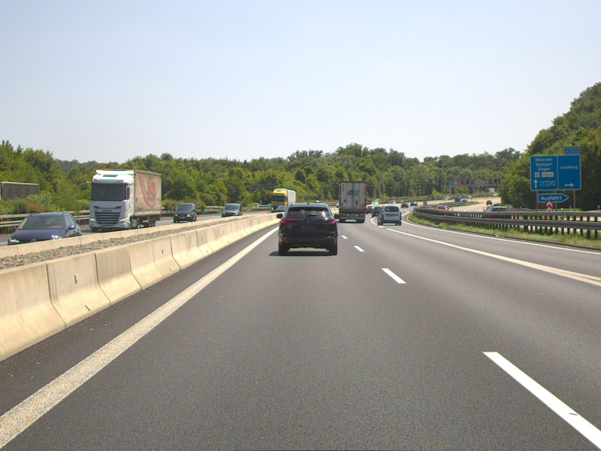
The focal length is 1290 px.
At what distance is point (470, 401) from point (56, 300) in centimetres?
687

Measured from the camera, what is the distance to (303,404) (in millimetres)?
10066

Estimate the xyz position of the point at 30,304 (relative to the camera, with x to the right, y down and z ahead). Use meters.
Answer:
(-2.94, 0.86, 14.05)

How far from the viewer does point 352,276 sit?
27.6m

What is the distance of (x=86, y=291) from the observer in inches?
682

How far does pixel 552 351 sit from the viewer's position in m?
13.8

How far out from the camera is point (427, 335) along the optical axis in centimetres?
1537

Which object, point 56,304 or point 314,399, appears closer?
point 314,399

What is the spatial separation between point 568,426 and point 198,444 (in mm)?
2639

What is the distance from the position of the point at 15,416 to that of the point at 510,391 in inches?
162

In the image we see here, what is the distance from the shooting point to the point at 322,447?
8132 millimetres

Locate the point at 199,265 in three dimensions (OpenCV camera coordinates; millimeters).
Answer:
(-2467, 966, 31425)

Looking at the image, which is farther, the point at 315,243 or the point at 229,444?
the point at 315,243

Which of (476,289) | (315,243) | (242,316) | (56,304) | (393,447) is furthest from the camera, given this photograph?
(315,243)

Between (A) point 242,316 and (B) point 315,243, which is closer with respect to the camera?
(A) point 242,316

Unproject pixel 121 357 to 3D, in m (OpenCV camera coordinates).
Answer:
(-1.80, 1.33, 13.03)

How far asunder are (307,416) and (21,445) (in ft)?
6.85

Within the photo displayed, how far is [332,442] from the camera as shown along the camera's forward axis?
833cm

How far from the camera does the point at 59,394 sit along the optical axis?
10563mm

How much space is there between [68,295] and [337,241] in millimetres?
21847

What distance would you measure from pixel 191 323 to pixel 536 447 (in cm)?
883

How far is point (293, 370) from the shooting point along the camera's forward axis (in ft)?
39.4

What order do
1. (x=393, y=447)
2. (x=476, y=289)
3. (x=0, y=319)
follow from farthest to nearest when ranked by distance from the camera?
1. (x=476, y=289)
2. (x=0, y=319)
3. (x=393, y=447)
